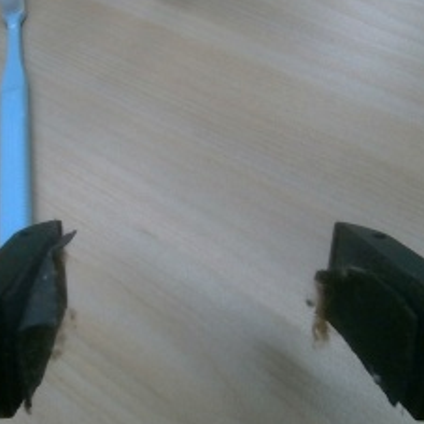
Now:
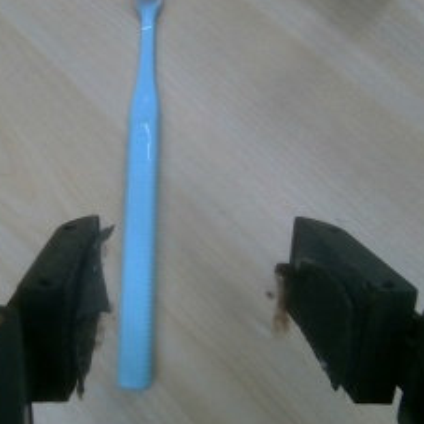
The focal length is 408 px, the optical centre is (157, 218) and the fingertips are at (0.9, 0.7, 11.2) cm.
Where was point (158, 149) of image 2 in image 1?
[26, 113]
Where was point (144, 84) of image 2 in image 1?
[12, 67]
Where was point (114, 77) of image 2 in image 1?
out of view
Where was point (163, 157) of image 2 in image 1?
[32, 120]
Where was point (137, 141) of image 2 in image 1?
[5, 106]
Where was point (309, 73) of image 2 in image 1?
[155, 38]
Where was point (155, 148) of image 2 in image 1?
[23, 110]
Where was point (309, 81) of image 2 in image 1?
[154, 43]
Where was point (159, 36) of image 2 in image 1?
[25, 36]
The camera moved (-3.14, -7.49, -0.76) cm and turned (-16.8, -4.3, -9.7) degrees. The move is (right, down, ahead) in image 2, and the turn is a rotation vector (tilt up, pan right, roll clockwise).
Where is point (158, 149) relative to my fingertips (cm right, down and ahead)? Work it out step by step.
In image 1: (26, 113)
Lens distortion: small
With the camera's turn undone = (26, 113) rotated by (16.8, 4.3, 9.7) degrees = (76, -47)
Disparity in y = -47 − 149 = -196 px
Pixels from centre = -47 − 218 = -265 px
Depth = (focal length × move down − pixels from centre × move ahead) / disparity = (408 × (-7.49) − (-265) × (-0.76)) / (-196) = (-3055.92 − 201.4) / (-196) = -3257.32 / (-196) = 16.6 cm
Right of the camera = (x − centre x) × depth / focal length = (158 − 157) × 16.6 / 408 = 0.0 cm
Down from the camera = (y − centre y) × depth / focal length = (149 − 218) × 16.6 / 408 = -2.8 cm
Offset = (right, down, depth) − fingertips = (0.0, -2.8, 16.6) − (0.9, 0.7, 11.2) = (-0.9, -3.5, 5.4) cm
Between the fingers? no
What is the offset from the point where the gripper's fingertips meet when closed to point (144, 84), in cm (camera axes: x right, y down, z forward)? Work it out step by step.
In image 1: (12, 67)
Lens distortion: small
With the camera's turn undone = (12, 67) rotated by (16.8, 4.3, 9.7) degrees = (65, -109)
Disparity in y = -109 − 84 = -193 px
Pixels from centre = -109 − 218 = -327 px
Depth = (focal length × move down − pixels from centre × move ahead) / disparity = (408 × (-7.49) − (-327) × (-0.76)) / (-193) = (-3055.92 − 248.52) / (-193) = -3304.44 / (-193) = 17.1 cm
Right of the camera = (x − centre x) × depth / focal length = (144 − 157) × 17.1 / 408 = -0.5 cm
Down from the camera = (y − centre y) × depth / focal length = (84 − 218) × 17.1 / 408 = -5.6 cm
Offset = (right, down, depth) − fingertips = (-0.5, -5.6, 17.1) − (0.9, 0.7, 11.2) = (-1.4, -6.3, 5.9) cm
Between the fingers? no
